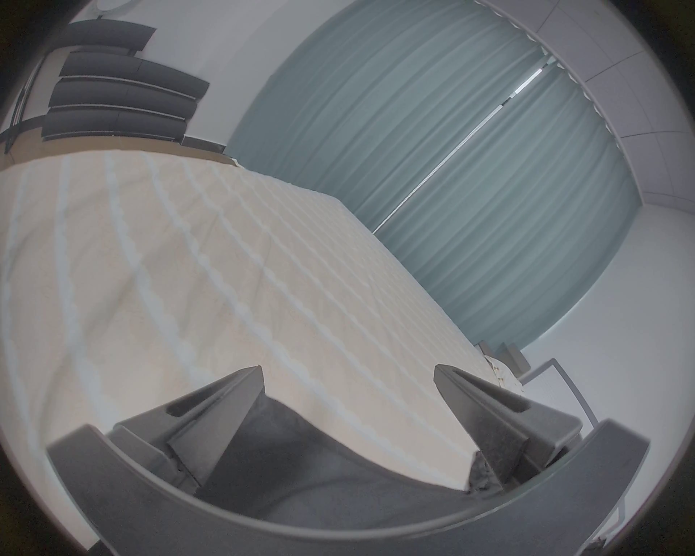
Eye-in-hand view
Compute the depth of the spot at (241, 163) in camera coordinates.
roughly 152 centimetres

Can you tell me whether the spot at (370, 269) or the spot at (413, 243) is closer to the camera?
the spot at (370, 269)

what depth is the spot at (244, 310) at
roughly 19 centimetres

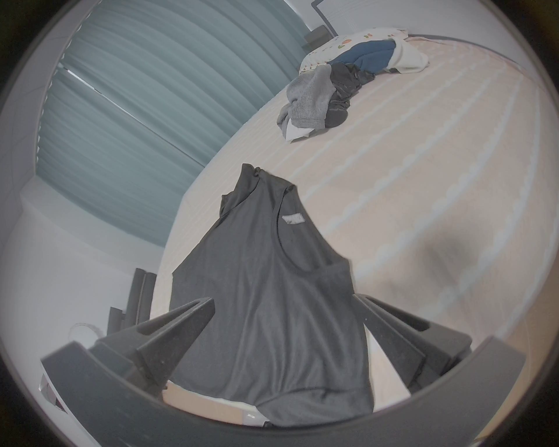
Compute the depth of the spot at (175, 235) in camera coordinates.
roughly 86 centimetres

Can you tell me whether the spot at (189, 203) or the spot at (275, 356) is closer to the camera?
the spot at (275, 356)

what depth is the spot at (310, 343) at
roughly 14 centimetres

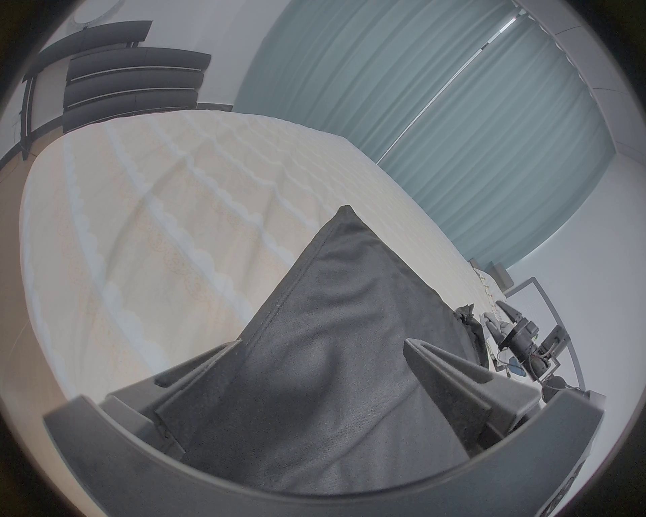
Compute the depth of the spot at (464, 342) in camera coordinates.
roughly 32 centimetres

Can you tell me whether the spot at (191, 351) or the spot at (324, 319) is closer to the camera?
the spot at (191, 351)

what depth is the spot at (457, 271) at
roughly 69 centimetres

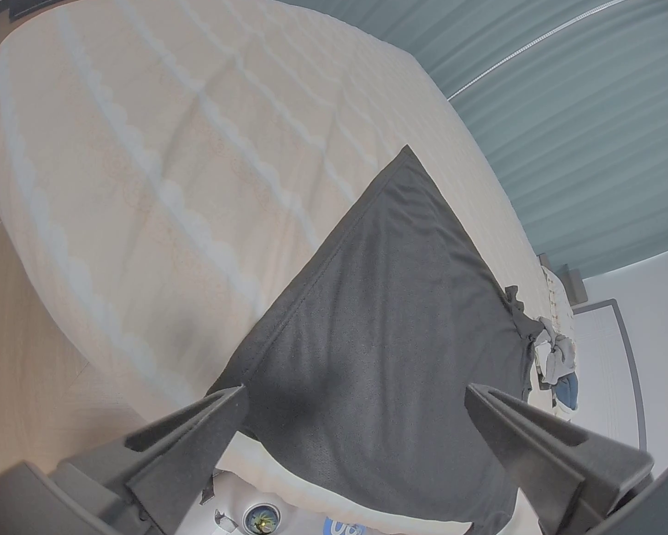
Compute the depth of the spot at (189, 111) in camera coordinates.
roughly 16 centimetres

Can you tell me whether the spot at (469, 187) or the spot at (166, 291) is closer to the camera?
the spot at (166, 291)

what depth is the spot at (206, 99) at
roughly 17 centimetres

